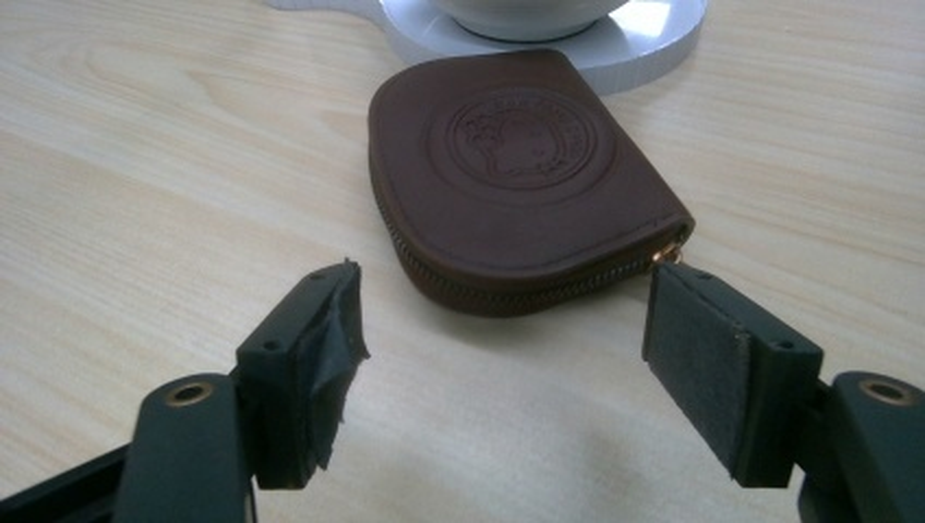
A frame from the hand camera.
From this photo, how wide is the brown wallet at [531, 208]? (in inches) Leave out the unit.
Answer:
3.2
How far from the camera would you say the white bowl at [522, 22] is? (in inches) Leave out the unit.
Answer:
7.8
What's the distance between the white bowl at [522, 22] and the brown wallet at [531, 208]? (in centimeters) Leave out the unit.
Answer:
10.3
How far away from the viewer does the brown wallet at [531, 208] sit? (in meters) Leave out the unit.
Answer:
0.137
